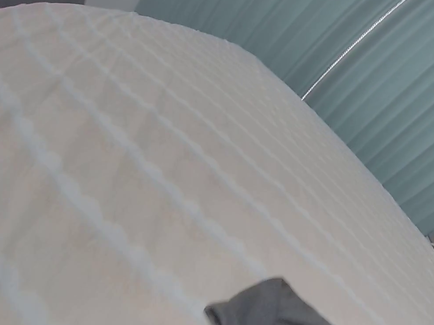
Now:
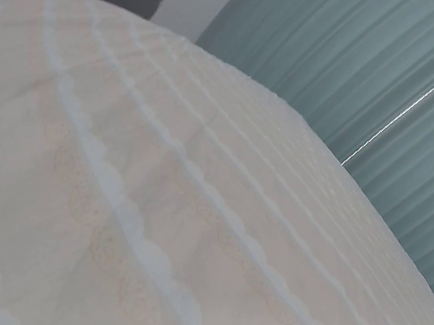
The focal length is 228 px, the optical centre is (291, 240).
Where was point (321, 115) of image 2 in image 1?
[278, 51]
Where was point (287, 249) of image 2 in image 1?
[236, 161]
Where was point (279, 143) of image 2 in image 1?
[230, 87]
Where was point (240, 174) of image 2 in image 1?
[197, 118]
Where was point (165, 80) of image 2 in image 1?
[128, 59]
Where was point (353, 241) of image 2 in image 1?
[302, 158]
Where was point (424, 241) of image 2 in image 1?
[392, 162]
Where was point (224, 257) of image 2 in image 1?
[192, 166]
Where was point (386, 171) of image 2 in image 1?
[348, 98]
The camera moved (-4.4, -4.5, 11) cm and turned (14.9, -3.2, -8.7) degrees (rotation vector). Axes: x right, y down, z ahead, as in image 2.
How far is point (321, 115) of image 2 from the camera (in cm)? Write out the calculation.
In image 1: (278, 51)
Lens distortion: too large to triangulate
Estimated depth ≈ 134.6 cm
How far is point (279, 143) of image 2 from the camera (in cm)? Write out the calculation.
In image 1: (230, 87)
Lens distortion: too large to triangulate
Estimated depth ≈ 42.8 cm
